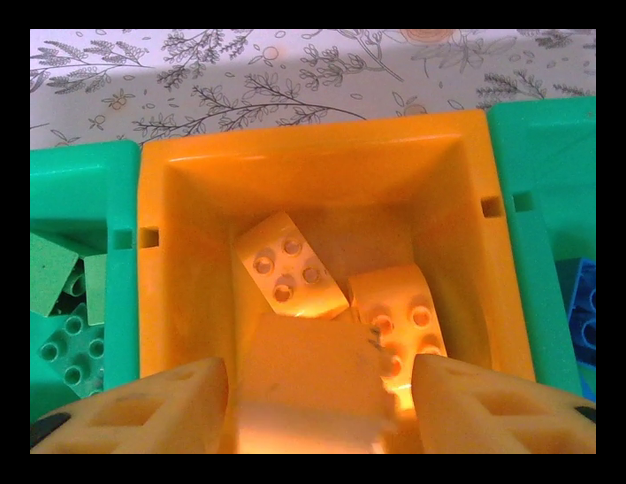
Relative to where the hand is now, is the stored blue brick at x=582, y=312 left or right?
right

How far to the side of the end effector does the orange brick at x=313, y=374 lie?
left by 0.2 cm

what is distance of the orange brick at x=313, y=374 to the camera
~9.2 cm

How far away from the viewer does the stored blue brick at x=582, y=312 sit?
~15.9 cm

